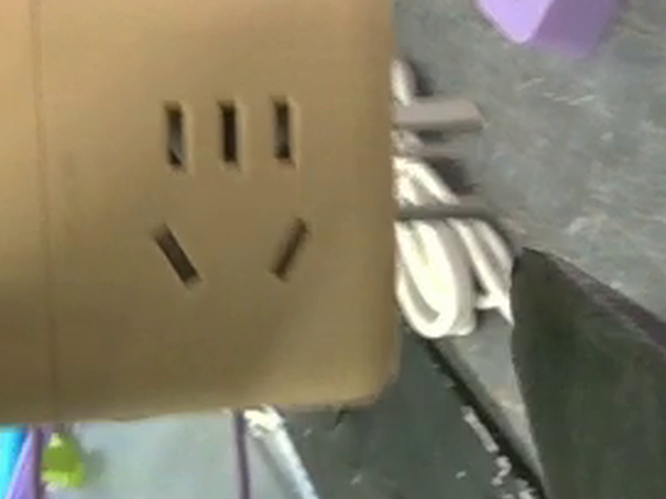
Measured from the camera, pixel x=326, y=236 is 126 millimetres away.
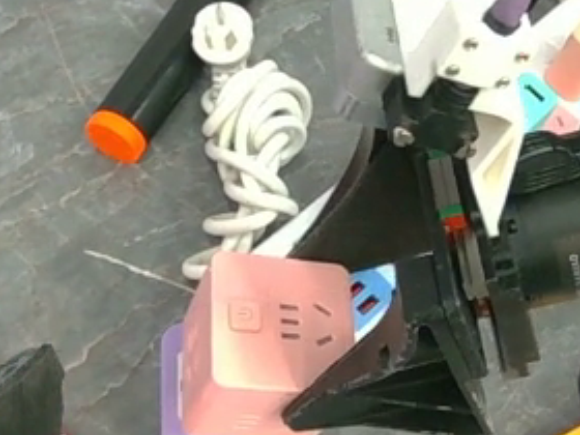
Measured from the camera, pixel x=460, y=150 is 242 millimetres away.
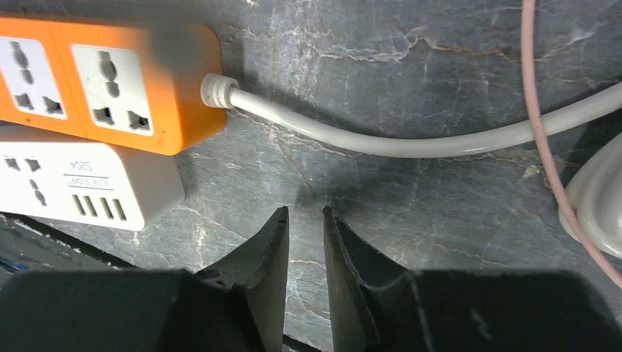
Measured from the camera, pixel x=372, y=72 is 118 millimetres away.
